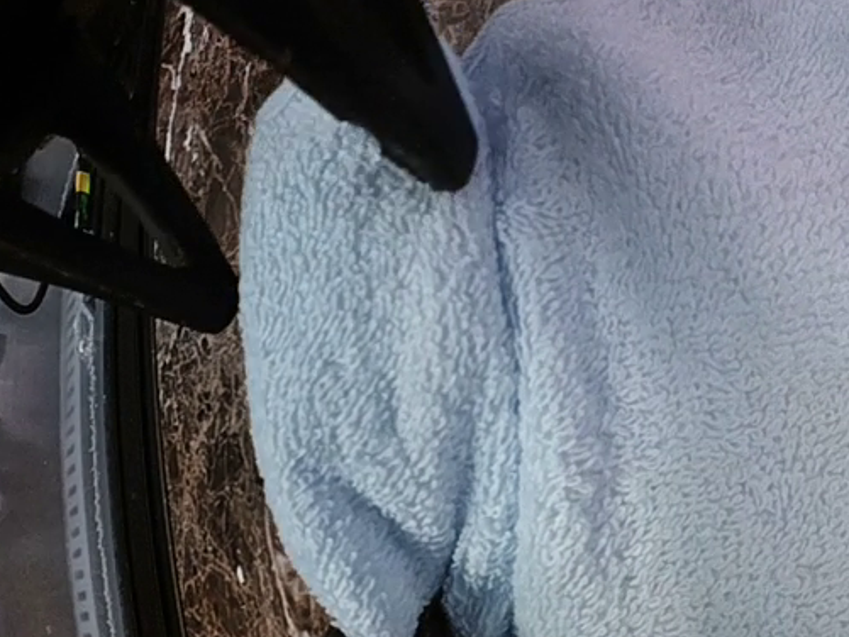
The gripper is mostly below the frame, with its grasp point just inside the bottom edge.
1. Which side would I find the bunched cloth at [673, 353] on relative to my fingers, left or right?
Right.
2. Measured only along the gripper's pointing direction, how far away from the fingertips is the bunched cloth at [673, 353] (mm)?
7 millimetres.
